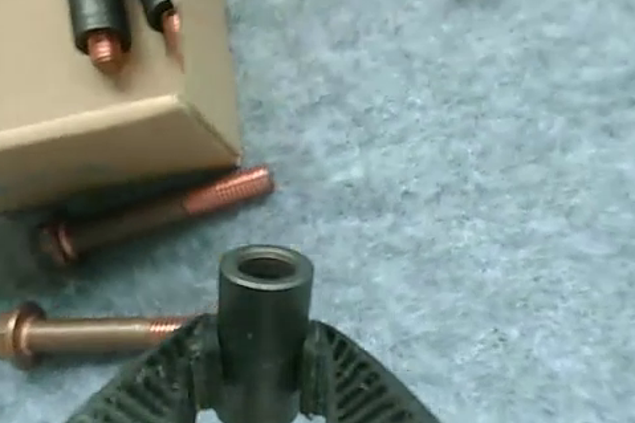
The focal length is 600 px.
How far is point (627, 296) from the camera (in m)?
0.161
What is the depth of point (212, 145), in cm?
16.5
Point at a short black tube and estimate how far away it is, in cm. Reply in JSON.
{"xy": [264, 329], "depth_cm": 11.2}
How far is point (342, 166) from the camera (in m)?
0.181
